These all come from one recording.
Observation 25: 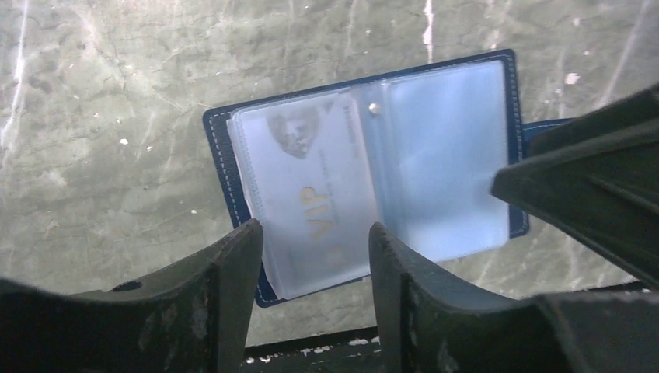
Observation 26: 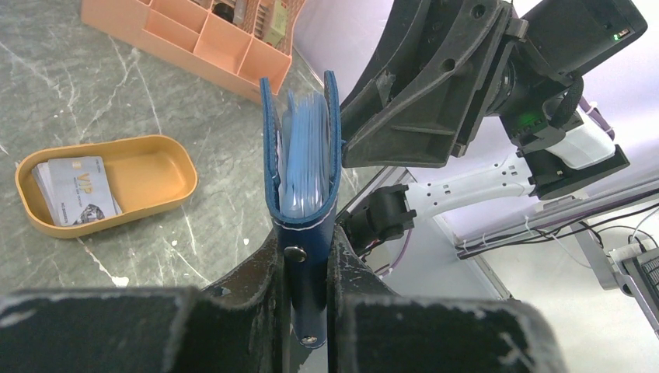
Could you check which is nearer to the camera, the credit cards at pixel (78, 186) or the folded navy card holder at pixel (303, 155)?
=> folded navy card holder
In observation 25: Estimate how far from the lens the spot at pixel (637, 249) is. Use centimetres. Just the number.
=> 11.2
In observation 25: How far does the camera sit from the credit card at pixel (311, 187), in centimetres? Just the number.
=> 16.4
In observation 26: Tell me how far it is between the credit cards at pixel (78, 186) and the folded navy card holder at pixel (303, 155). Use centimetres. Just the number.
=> 41.9
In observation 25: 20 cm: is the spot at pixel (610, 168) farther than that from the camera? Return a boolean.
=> False
